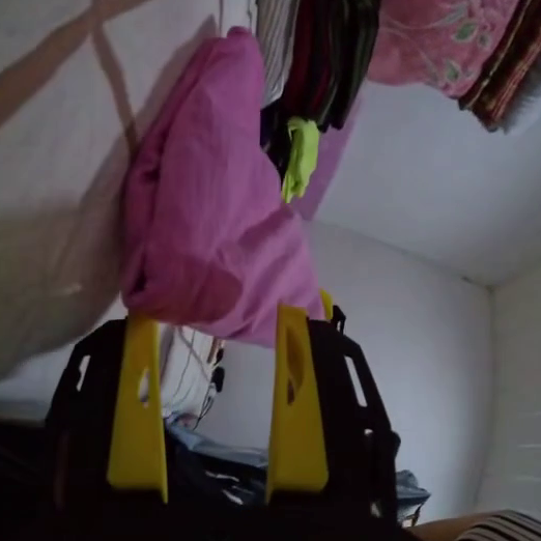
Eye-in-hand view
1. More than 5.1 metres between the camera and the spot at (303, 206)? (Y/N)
N
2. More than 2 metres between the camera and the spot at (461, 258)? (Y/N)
Y
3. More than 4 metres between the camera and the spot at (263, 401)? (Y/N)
N
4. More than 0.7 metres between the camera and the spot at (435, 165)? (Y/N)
Y
